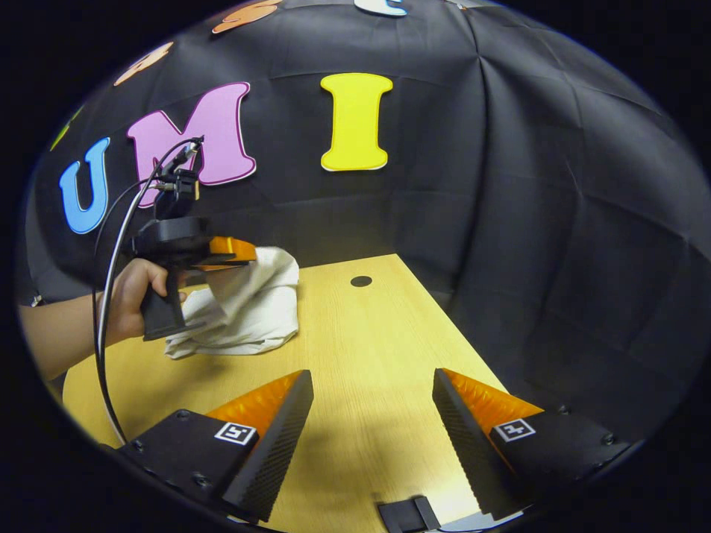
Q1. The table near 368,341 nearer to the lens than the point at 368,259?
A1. yes

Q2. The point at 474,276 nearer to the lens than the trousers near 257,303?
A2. no

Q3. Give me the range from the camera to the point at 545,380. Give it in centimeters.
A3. roughly 48.5 centimeters

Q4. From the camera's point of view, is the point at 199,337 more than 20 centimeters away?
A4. yes

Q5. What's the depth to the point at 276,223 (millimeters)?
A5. roughly 600 millimeters

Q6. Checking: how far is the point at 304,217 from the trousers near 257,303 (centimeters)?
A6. roughly 28.6 centimeters

